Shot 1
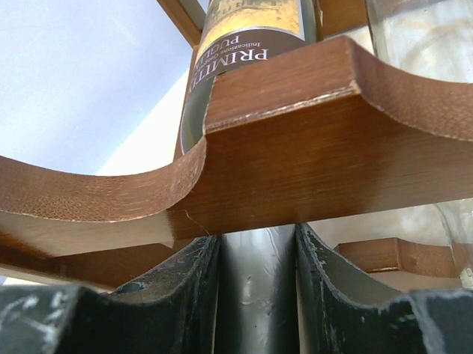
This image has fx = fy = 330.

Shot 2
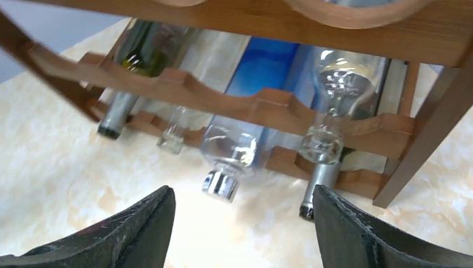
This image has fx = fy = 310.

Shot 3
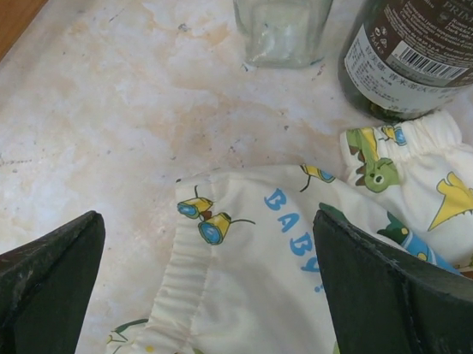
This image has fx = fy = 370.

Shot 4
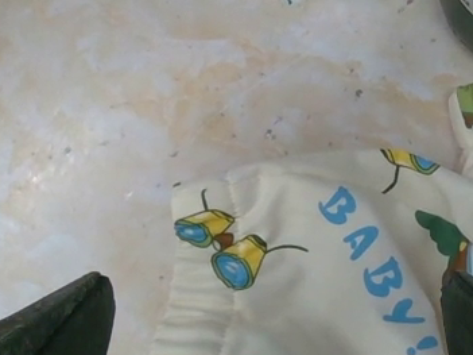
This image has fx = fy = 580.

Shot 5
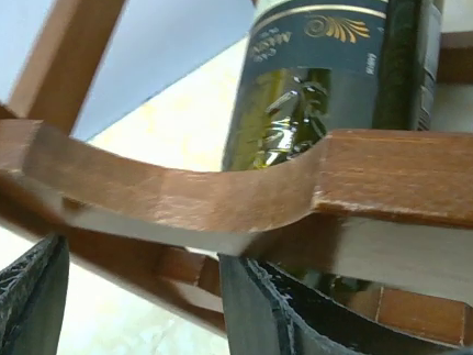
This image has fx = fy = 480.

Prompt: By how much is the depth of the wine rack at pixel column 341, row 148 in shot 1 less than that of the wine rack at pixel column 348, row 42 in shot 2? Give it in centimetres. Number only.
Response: 10.0

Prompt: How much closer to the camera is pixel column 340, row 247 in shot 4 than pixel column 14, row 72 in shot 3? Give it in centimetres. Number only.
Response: 8.2

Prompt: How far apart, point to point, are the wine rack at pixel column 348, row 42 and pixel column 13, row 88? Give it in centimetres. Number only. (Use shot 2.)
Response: 60.2

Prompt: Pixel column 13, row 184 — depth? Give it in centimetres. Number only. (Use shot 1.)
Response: 9.2

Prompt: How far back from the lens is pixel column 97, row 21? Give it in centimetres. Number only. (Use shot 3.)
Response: 28.6

